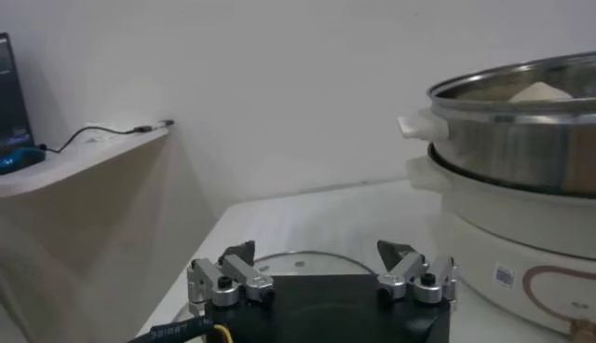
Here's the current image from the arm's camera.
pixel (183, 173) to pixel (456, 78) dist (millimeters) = 616
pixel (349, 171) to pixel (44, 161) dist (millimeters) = 577
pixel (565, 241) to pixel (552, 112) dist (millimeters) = 105
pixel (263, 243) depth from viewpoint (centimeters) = 53.3
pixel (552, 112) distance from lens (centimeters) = 21.5
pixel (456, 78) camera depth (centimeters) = 41.8
